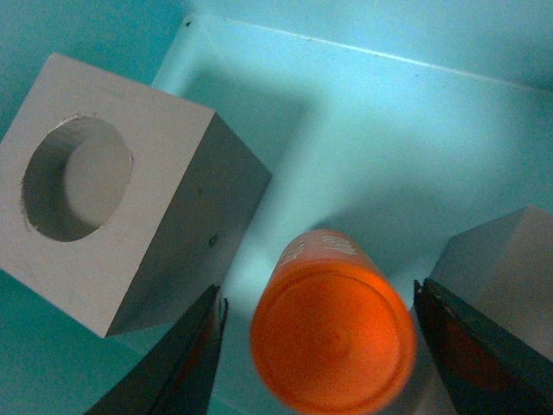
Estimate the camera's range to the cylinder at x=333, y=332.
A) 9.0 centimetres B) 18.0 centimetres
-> A
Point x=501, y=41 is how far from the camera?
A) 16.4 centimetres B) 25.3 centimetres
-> A
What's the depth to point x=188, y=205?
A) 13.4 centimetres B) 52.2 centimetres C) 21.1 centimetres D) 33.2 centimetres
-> A
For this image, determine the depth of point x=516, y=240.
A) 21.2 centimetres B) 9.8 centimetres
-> B
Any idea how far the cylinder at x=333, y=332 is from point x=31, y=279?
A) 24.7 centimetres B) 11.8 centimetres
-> B
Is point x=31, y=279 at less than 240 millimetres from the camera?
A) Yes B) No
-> A
